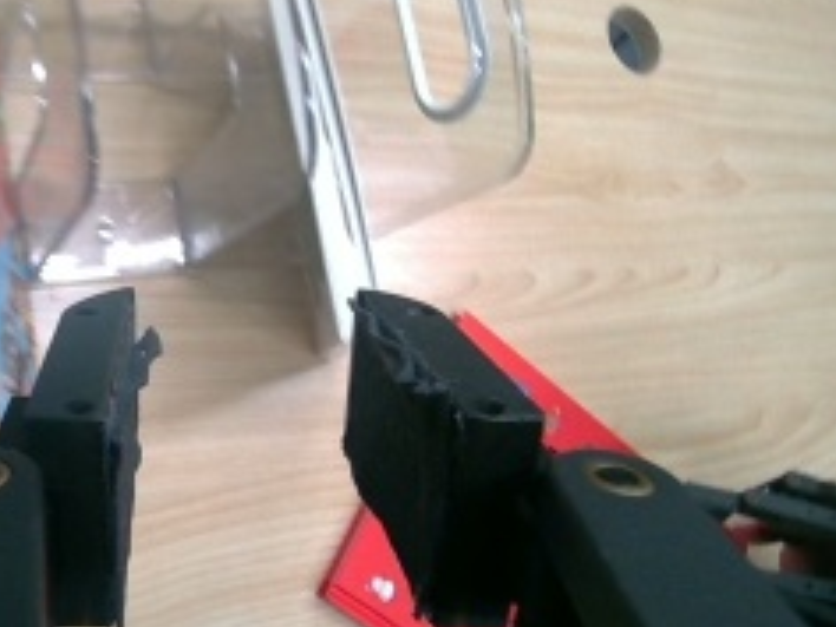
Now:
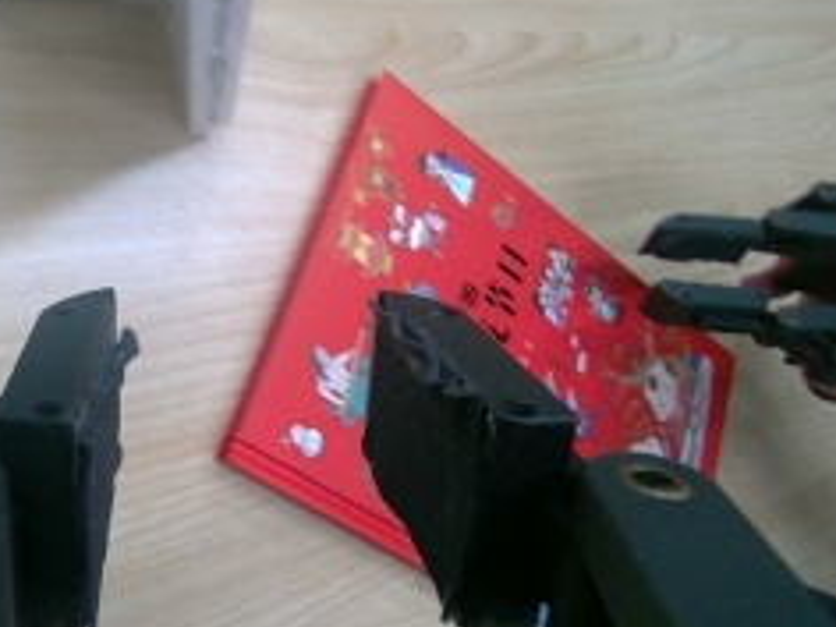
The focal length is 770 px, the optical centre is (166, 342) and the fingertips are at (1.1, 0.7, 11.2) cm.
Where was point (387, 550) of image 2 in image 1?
out of view
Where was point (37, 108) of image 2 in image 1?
[215, 340]
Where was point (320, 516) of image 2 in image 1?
out of view
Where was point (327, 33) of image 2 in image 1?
[425, 278]
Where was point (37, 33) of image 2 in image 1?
[220, 288]
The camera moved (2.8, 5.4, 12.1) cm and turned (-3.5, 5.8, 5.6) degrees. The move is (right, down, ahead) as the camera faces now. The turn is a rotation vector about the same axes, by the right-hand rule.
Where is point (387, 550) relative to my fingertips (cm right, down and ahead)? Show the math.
In image 1: out of view, so can't triangulate
Depth by eye: about 28.3 cm
Right of the camera = (x - centre x) * depth / focal length = (387 - 166) * 28.3 / 770 = 8.1 cm
Down from the camera = (y - centre y) * depth / focal length = (550 - 342) * 28.3 / 770 = 7.6 cm
Offset = (right, down, depth) - fingertips = (8.1, 7.6, 28.3) - (1.1, 0.7, 11.2) = (7.0, 6.9, 17.1) cm
Between the fingers? no
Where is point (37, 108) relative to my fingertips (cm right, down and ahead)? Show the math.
In image 1: (215, 340)
Lens distortion: small
Without the rotation = (215, 340) rotated by (3.5, -5.8, -5.6) degrees = (134, 292)
Shift in y = 292 - 108 = 184 px
Pixels from centre = 292 - 342 = -50 px
Depth = (focal length * move down - pixels from centre * move ahead) / shift = (770 * 5.4 - (-50) * 12.1) / 184 = (4158 - (-605)) / 184 = 4763 / 184 = 25.9 cm
Right of the camera = (x - centre x) * depth / focal length = (37 - 166) * 25.9 / 770 = -4.3 cm
Down from the camera = (y - centre y) * depth / focal length = (108 - 342) * 25.9 / 770 = -7.9 cm
Offset = (right, down, depth) - fingertips = (-4.3, -7.9, 25.9) - (1.1, 0.7, 11.2) = (-5.4, -8.6, 14.7) cm
Between the fingers? no
